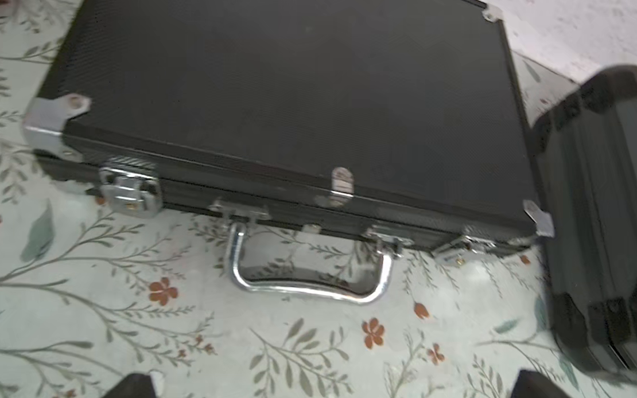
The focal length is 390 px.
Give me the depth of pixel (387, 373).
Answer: Around 23.8 centimetres.
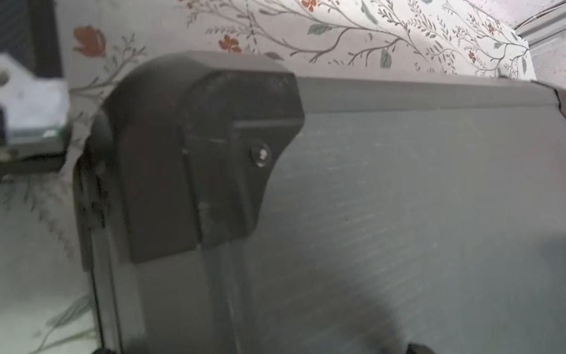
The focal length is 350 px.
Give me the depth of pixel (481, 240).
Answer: Around 13.7 centimetres.
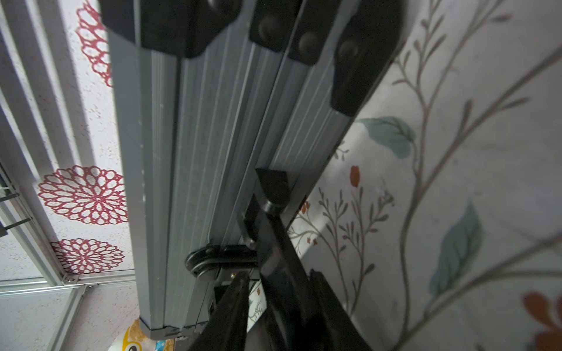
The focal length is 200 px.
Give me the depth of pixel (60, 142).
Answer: Around 39.3 centimetres.
